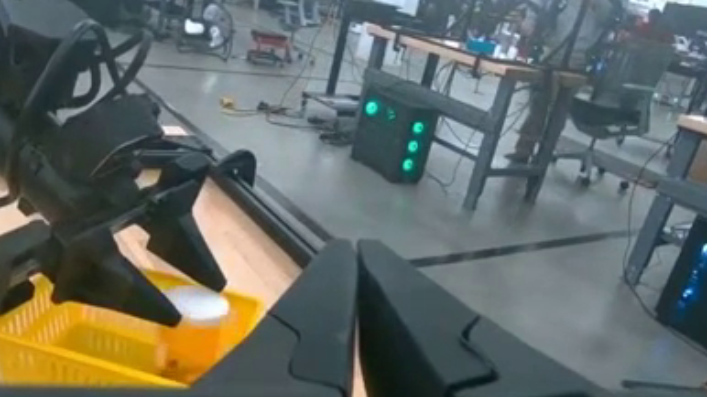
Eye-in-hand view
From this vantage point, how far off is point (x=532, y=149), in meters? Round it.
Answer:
4.05
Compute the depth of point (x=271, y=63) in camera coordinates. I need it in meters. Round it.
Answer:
4.84
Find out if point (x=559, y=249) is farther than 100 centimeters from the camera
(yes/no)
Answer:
yes
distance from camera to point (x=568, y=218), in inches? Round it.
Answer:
153
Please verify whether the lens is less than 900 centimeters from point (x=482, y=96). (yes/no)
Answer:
yes
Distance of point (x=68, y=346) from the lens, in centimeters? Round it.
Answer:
41
